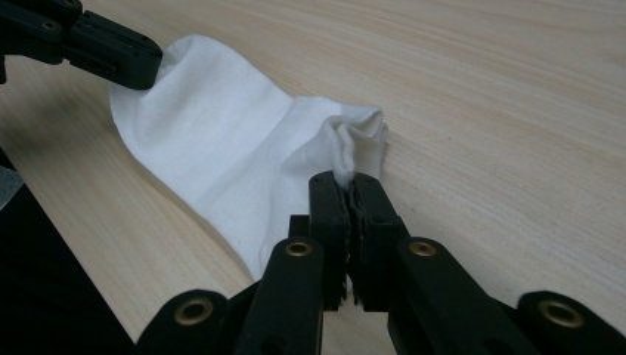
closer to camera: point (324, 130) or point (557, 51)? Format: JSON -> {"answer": "point (324, 130)"}
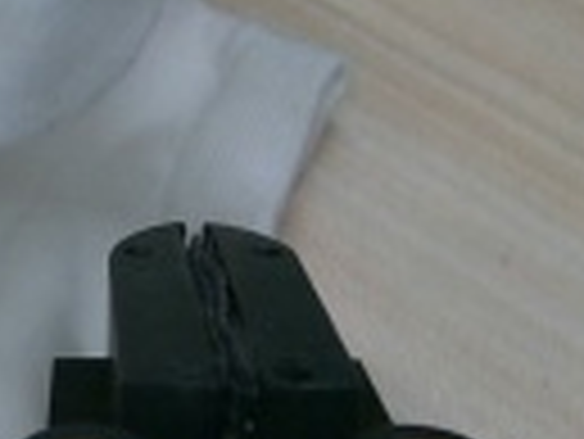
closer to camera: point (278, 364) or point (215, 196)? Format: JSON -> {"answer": "point (278, 364)"}
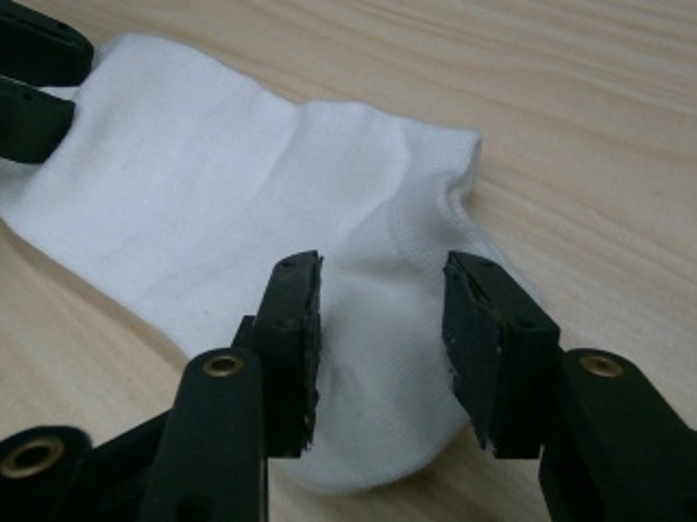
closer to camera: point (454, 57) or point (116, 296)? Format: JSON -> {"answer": "point (116, 296)"}
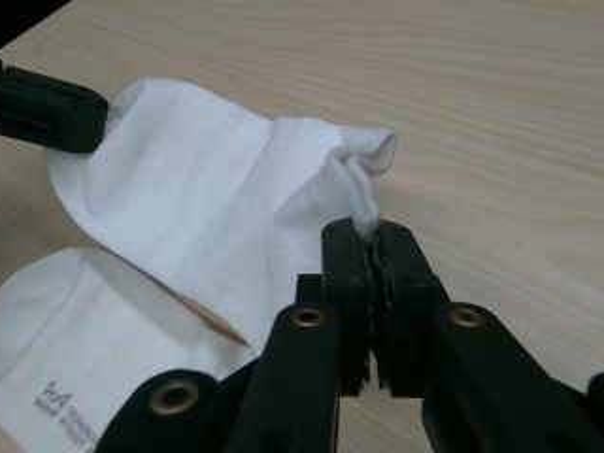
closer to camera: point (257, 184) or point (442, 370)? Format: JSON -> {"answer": "point (442, 370)"}
